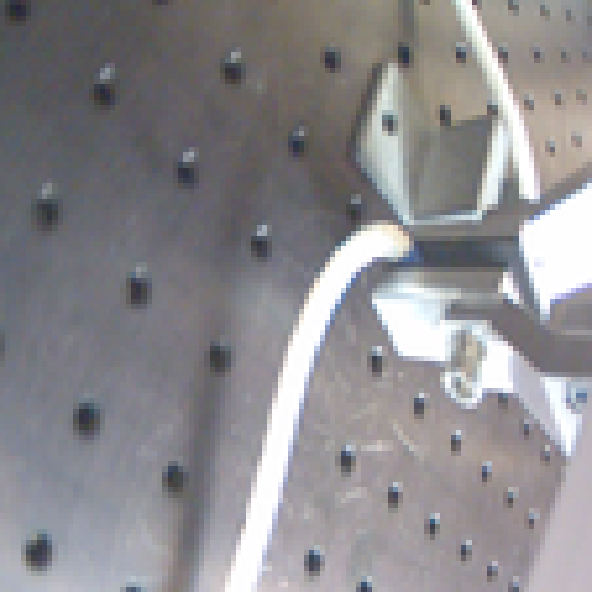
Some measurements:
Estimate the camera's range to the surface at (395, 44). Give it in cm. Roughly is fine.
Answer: 18 cm.
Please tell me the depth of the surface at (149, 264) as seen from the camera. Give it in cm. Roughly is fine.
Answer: 12 cm.
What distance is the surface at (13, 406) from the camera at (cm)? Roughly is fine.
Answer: 10 cm.
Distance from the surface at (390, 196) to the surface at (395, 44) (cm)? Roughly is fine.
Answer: 4 cm.
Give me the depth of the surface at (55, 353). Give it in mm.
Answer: 110 mm.
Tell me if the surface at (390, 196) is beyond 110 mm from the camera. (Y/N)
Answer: Y.
